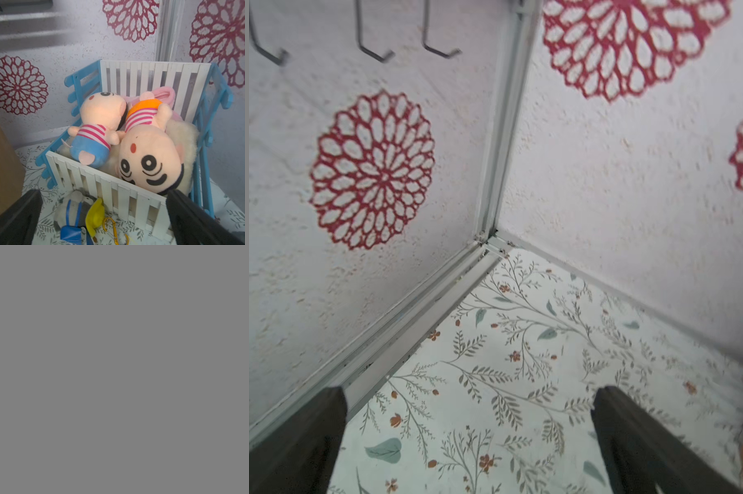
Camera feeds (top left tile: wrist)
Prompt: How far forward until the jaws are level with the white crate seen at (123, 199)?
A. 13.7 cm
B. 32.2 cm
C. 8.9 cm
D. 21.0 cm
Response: C

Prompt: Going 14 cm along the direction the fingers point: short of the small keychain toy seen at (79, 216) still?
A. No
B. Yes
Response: A

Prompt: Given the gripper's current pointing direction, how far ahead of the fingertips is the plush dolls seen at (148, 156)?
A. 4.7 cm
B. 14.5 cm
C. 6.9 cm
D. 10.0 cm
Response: D

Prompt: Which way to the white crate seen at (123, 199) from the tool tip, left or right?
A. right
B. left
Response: A

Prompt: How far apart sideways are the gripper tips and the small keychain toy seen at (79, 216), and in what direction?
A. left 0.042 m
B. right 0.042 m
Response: A

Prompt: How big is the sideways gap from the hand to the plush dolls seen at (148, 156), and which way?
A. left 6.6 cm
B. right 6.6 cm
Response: B

